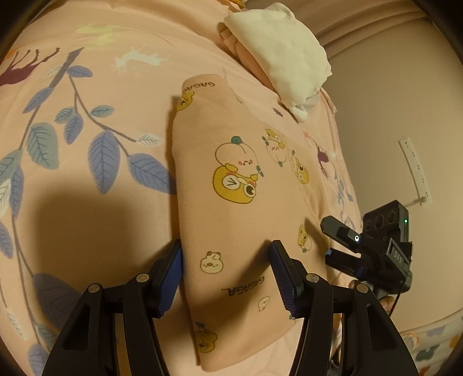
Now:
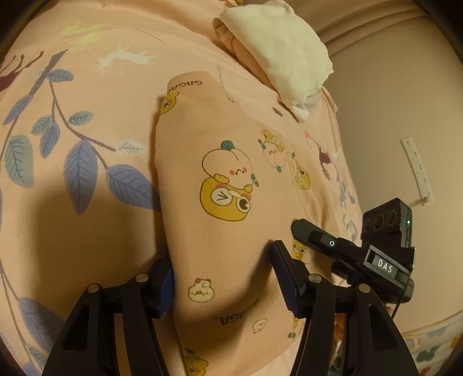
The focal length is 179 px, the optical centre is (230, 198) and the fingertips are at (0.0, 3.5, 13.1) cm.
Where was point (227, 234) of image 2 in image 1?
[235, 214]
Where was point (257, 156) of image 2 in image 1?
[261, 151]
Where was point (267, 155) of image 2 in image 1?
[270, 151]
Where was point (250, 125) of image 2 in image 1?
[255, 124]
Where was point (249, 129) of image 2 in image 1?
[255, 127]
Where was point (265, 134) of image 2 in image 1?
[268, 132]
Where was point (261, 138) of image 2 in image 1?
[264, 135]
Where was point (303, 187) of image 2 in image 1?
[302, 182]
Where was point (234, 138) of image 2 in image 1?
[242, 134]
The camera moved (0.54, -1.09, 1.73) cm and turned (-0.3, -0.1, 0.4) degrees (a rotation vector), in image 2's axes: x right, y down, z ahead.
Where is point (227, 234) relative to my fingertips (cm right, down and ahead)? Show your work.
Same point in image 1: (235, 214)
Lens distortion: small
With the camera's turn undone = (235, 214) rotated by (0.3, 0.1, -0.4) degrees = (235, 213)
Disparity in y = 213 − 234 = -21 px
Pixels from centre = 213 − 198 = 15 px
Depth = (focal length × move down − pixels from centre × move ahead) ÷ disparity = (179 × (-1.09) − 15 × 1.73) ÷ (-21) = (-195.11 − 25.95) ÷ (-21) = -221.06 ÷ (-21) = 10.5 cm
Right of the camera = (x − centre x) × depth ÷ focal length = (227 − 230) × 10.5 ÷ 179 = -0.2 cm
Down from the camera = (y − centre y) × depth ÷ focal length = (234 − 198) × 10.5 ÷ 179 = 2.1 cm
Offset = (right, down, depth) − fingertips = (-0.2, 2.1, 10.5) − (0.0, 3.5, 13.1) = (-0.2, -1.4, -2.6) cm
Would the fingertips close on that exact spot? no
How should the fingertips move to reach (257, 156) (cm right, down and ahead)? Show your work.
Same point in image 1: (261, 151)
Lens distortion: small
With the camera's turn undone = (261, 151) rotated by (0.3, 0.1, -0.4) degrees = (261, 150)
Disparity in y = 150 − 156 = -6 px, too small to triangulate
Depth ≈ 13.8 cm
Right of the camera = (x − centre x) × depth ÷ focal length = (257 − 230) × 13.8 ÷ 179 = 2.1 cm
Down from the camera = (y − centre y) × depth ÷ focal length = (156 − 198) × 13.8 ÷ 179 = -3.2 cm
Offset = (right, down, depth) − fingertips = (2.1, -3.2, 13.8) − (0.0, 3.5, 13.1) = (2.1, -6.7, 0.7) cm
Would the fingertips close on that exact spot? no
